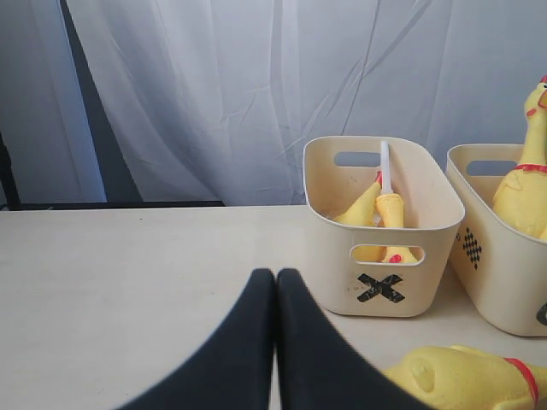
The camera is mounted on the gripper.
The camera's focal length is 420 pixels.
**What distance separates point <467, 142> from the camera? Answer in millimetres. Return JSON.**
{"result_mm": 833}

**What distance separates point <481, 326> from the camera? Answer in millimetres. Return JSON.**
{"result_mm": 510}

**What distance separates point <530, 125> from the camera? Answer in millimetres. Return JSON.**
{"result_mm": 622}

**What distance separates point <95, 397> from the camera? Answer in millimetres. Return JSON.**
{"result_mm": 428}

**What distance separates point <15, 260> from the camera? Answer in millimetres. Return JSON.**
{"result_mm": 610}

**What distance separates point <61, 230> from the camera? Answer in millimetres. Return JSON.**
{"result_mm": 672}

